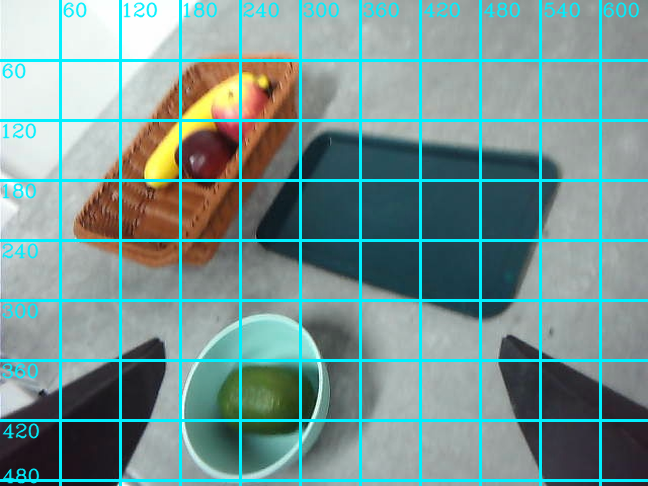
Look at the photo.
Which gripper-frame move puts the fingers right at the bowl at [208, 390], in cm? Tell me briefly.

10.0 cm to the left, 17.1 cm down and 19.4 cm forward.

